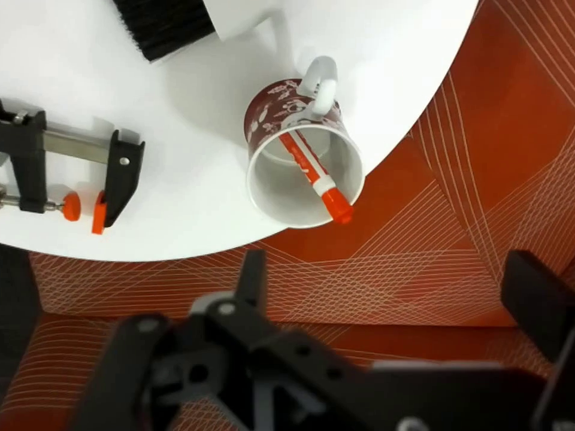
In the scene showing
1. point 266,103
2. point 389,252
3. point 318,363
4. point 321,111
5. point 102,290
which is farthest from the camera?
point 389,252

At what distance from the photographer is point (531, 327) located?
0.454ft

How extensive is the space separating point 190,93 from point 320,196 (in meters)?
0.14

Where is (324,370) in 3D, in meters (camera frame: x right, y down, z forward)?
(0.007, 0.030, 0.086)

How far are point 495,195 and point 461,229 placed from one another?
0.10 m

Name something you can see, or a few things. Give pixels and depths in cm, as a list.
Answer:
- marker (314,175): 35.4 cm

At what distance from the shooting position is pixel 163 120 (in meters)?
0.40

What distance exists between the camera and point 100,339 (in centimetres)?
90.0

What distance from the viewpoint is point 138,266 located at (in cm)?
85.6

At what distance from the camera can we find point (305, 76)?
1.205ft

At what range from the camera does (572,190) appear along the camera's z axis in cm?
89.0

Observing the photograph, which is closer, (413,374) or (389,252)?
(413,374)

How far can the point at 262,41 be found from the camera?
0.36 meters

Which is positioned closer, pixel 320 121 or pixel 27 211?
pixel 320 121

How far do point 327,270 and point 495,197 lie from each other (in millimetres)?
382

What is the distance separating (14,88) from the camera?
369mm

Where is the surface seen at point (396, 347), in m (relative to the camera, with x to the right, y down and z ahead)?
(0.283, 0.342, 1.127)

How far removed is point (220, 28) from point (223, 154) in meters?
0.12
